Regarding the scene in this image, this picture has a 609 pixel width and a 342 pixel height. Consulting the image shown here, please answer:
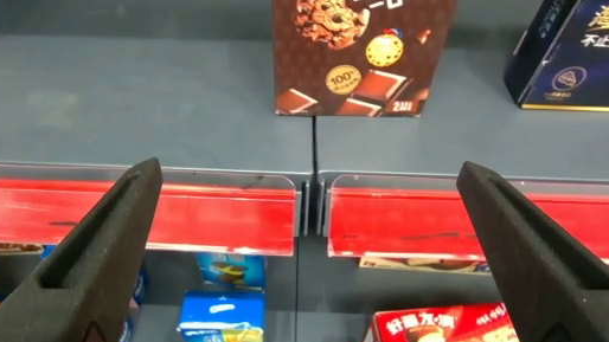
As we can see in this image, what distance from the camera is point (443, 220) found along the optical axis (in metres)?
0.22

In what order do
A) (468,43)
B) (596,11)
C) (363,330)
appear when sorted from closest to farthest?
(596,11) < (468,43) < (363,330)

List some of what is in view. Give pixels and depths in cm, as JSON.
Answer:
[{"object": "brown biscuit box", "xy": [364, 37], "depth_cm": 21.5}]

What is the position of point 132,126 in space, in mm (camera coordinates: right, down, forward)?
(-109, -29, 241)

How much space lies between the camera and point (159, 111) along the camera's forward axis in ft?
0.82

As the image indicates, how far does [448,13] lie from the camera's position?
0.678 feet

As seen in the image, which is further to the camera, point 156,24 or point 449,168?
point 156,24

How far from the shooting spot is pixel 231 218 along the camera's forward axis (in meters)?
0.22

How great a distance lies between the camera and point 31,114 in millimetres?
245

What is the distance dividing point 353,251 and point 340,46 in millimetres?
117

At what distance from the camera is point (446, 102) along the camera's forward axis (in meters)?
0.26

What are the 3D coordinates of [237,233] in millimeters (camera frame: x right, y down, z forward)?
(-40, 37, 226)

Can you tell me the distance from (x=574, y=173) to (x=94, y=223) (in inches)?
9.62

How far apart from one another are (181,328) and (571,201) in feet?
1.34

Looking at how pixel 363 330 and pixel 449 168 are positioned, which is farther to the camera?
pixel 363 330

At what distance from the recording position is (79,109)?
24.9 cm

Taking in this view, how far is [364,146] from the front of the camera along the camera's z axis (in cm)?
23.6

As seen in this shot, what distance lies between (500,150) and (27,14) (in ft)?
1.27
